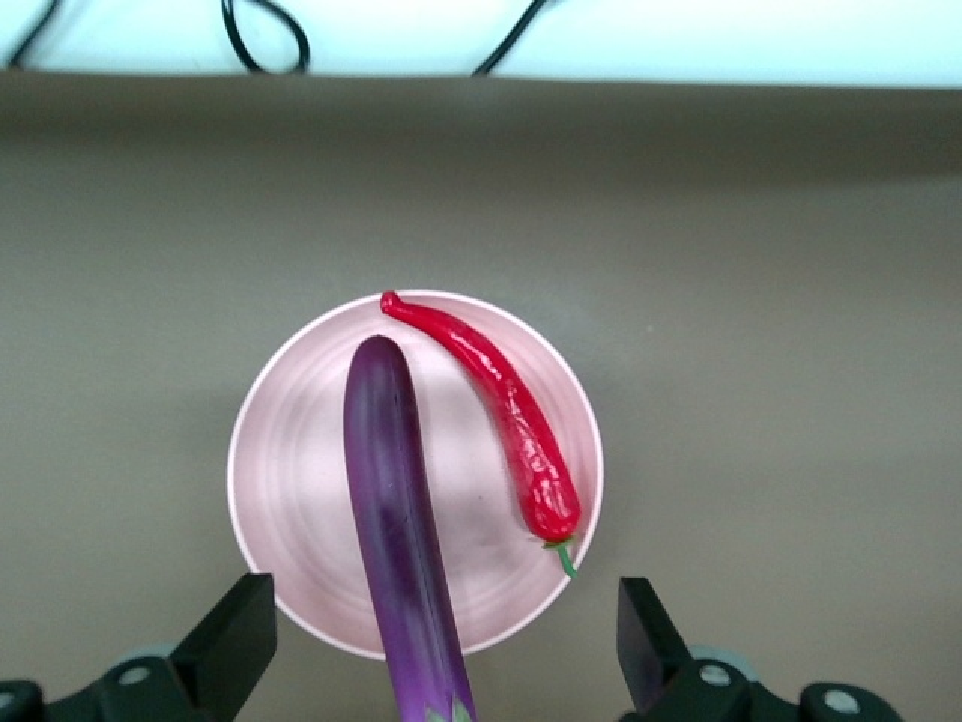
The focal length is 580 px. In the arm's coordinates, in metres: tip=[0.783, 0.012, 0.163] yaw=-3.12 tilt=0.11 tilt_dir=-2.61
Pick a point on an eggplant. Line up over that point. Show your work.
Eggplant: pixel (394, 498)
Spot straight below the gripper: (440, 467)
Gap right in the image ≈ -0.023 m
Gap up in the image ≈ -0.004 m
Image right, in the arm's axes = (cos(yaw), sin(yaw)) = (cos(-3.12), sin(-3.12)) = (-1.000, -0.022)
Image up, in the arm's axes = (-sin(yaw), cos(yaw)) = (0.022, -1.000)
Move = gap right × image right + gap up × image up = -0.023 × (-1.000, -0.022) + (-0.004) × (0.022, -1.000) = (0.023, 0.005) m
Target = tip + move = (0.783, 0.012) + (0.023, 0.005) = (0.806, 0.017) m
Distance to move = √(0.023² + 0.005²) = 0.024 m
Lined up before moving (within 0.02 m)? 0.024 ≥ 0.02, so no
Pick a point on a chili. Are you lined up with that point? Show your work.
Chili: pixel (504, 414)
Spot straight below the gripper: (440, 467)
Gap right in the image ≈ 0.036 m
Gap up in the image ≈ 0.030 m
Image right, in the arm's axes = (cos(yaw), sin(yaw)) = (cos(-3.12), sin(-3.12)) = (-1.000, -0.022)
Image up, in the arm's axes = (-sin(yaw), cos(yaw)) = (0.022, -1.000)
Move = gap right × image right + gap up × image up = 0.036 × (-1.000, -0.022) + 0.030 × (0.022, -1.000) = (-0.035, -0.031) m
Target = tip + move = (0.783, 0.012) + (-0.035, -0.031) = (0.748, -0.019) m
Distance to move = √((-0.035)² + (-0.031)²) = 0.047 m
Lined up (within 0.02 m)? 0.047 ≥ 0.02, so no
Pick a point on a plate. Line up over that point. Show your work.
Plate: pixel (293, 453)
Spot straight below the gripper: (440, 467)
Gap right in the image ≈ -0.080 m
Gap up in the image ≈ 0.012 m
Image right, in the arm's axes = (cos(yaw), sin(yaw)) = (cos(-3.12), sin(-3.12)) = (-1.000, -0.022)
Image up, in the arm's axes = (-sin(yaw), cos(yaw)) = (0.022, -1.000)
Move = gap right × image right + gap up × image up = -0.080 × (-1.000, -0.022) + 0.012 × (0.022, -1.000) = (0.080, -0.010) m
Target = tip + move = (0.783, 0.012) + (0.080, -0.010) = (0.863, 0.002) m
Distance to move = √(0.080² + (-0.010)²) = 0.081 m
Lined up before moving (within 0.02 m)? 0.081 ≥ 0.02, so no
